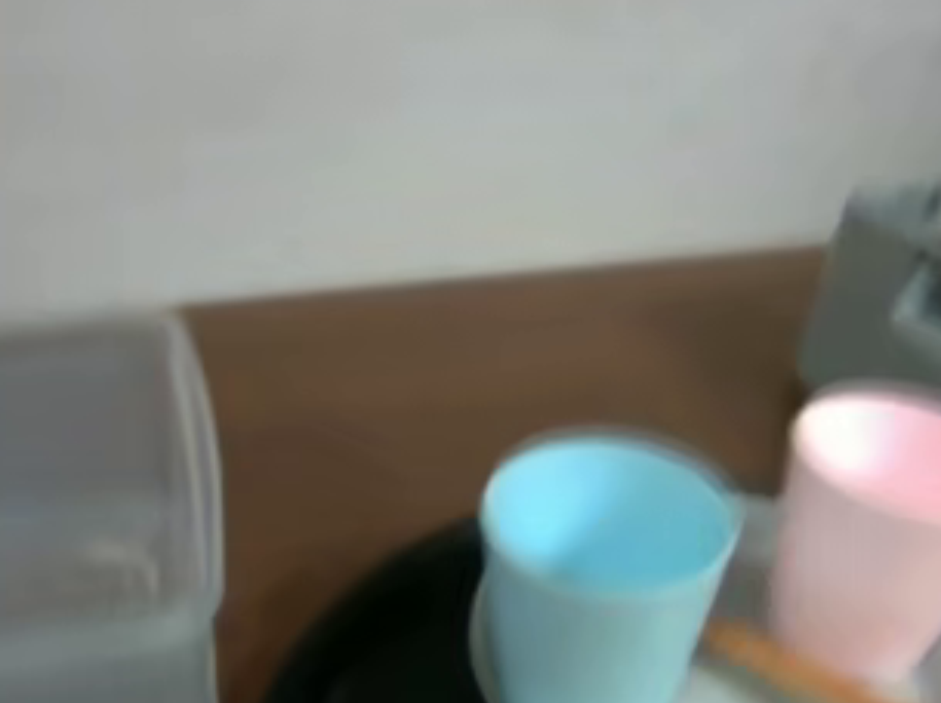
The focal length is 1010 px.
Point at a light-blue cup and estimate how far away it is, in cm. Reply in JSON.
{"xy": [609, 513], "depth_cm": 34.8}
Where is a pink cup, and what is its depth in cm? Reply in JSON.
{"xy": [911, 479], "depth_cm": 36.4}
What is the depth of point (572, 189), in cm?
66.0
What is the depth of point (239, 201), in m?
0.602
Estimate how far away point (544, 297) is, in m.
0.650
